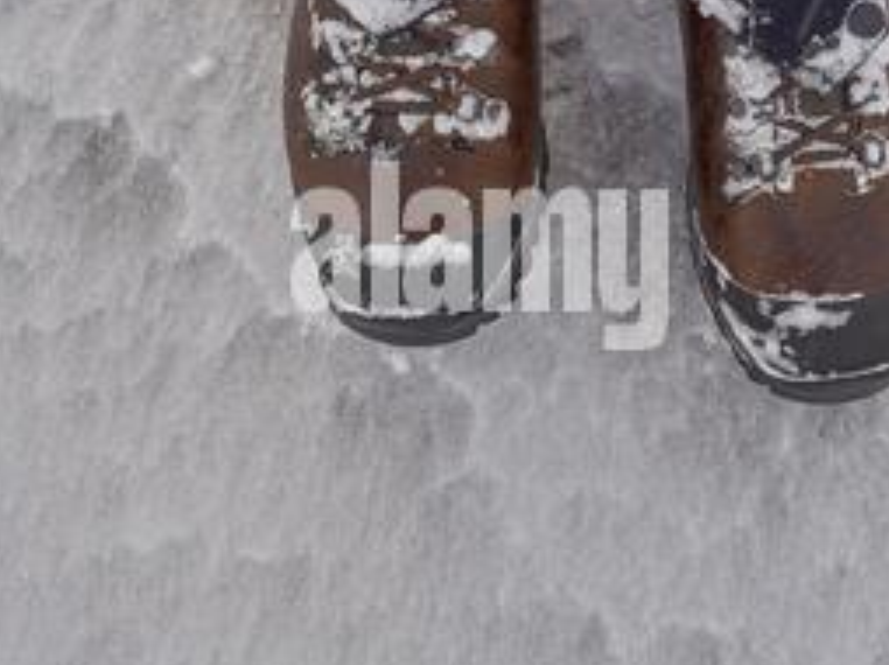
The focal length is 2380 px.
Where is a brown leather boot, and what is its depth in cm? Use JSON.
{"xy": [824, 201], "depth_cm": 103.0}
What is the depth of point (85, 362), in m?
1.124
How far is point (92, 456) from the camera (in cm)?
111.2
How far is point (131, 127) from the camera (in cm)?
115.1
